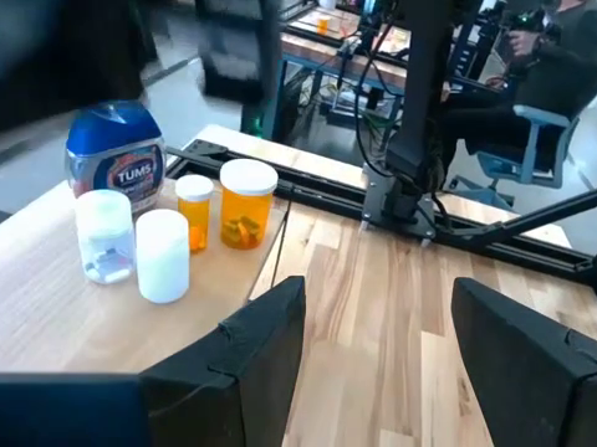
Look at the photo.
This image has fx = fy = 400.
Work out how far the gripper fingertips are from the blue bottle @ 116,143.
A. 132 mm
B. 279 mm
B
